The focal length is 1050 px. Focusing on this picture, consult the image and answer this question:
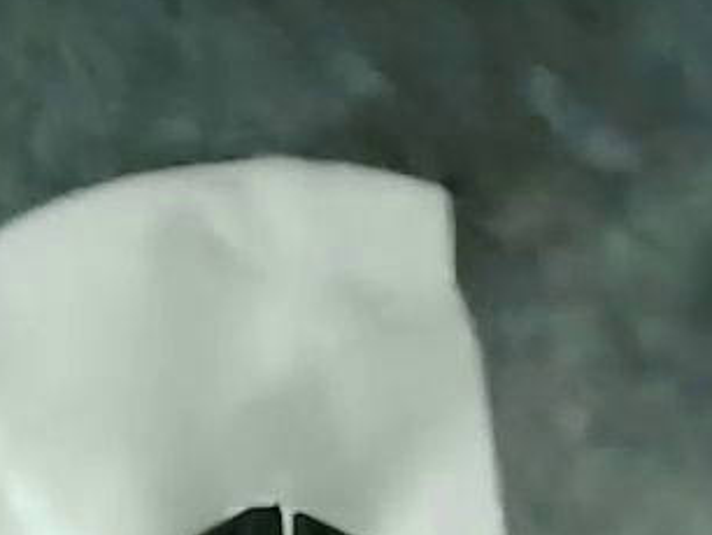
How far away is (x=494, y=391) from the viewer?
0.135 metres

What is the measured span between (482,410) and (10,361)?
0.194ft

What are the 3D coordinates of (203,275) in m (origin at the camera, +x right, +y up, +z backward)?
(-0.018, -0.001, -0.122)

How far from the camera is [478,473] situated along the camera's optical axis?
0.449 feet

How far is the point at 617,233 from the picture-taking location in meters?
0.129

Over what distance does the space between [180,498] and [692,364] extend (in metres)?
0.068

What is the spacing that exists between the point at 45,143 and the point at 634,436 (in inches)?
3.26

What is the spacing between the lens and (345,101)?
12.2 cm

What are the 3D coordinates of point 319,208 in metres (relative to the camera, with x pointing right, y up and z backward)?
(-0.004, 0.007, -0.124)

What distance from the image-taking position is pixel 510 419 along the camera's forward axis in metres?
0.137

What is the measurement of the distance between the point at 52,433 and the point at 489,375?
5.6 cm

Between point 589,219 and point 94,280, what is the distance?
60 millimetres

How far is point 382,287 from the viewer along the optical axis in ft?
0.409

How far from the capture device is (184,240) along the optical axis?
12.3 cm

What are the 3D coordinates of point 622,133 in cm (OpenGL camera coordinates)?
(3.1, 1.5, -12.5)

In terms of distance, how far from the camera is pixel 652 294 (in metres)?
0.132

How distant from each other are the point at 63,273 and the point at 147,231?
11 millimetres

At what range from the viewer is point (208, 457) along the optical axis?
0.422ft
